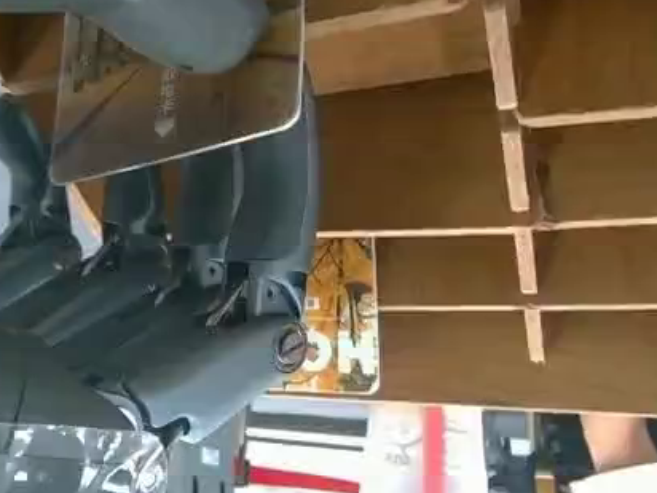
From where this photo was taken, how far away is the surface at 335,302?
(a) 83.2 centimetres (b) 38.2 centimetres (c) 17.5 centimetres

c

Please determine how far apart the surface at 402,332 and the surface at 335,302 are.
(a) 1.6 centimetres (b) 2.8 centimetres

b

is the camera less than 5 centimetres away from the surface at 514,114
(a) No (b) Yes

a

